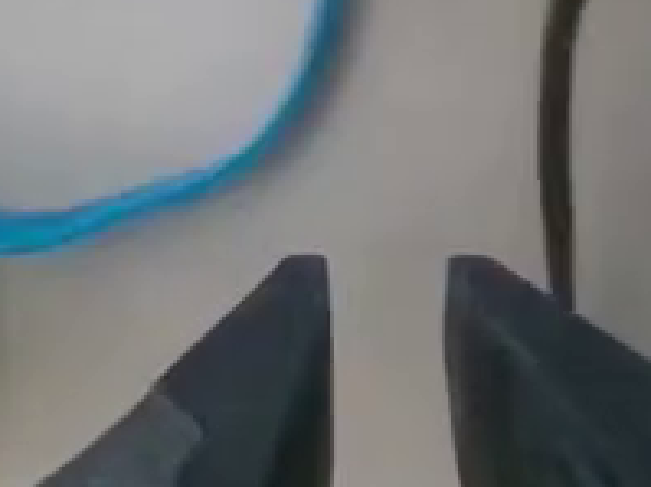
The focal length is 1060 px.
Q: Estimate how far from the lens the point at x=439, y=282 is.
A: Its depth is about 5.6 inches.
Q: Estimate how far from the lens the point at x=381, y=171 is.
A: Its depth is about 5.5 inches.
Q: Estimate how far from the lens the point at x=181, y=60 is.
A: Its depth is about 5.6 inches.
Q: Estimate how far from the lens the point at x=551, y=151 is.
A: Its depth is about 5.4 inches.
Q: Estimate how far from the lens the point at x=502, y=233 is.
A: Its depth is about 5.5 inches.
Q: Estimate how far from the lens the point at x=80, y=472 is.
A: Its depth is about 2.6 inches.
